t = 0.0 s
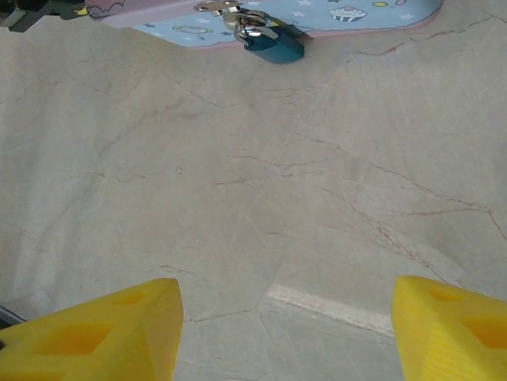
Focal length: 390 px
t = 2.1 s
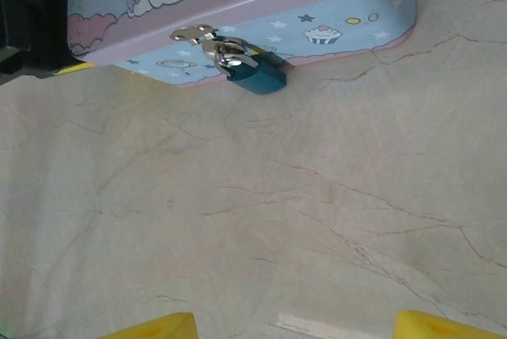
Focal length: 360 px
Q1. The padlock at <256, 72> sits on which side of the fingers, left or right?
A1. left

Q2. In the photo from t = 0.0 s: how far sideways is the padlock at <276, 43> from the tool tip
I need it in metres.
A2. left 0.004m

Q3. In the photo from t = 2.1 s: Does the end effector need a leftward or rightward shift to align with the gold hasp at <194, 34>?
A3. left

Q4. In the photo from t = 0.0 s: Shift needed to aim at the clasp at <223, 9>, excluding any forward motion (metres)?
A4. left 0.027m, up 0.052m

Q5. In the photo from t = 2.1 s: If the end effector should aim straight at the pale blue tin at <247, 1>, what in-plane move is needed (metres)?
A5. left 0.017m, up 0.078m

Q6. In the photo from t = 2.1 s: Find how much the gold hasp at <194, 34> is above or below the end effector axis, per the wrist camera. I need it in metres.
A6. up 0.066m

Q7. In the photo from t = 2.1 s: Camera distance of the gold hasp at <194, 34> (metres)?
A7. about 0.160m

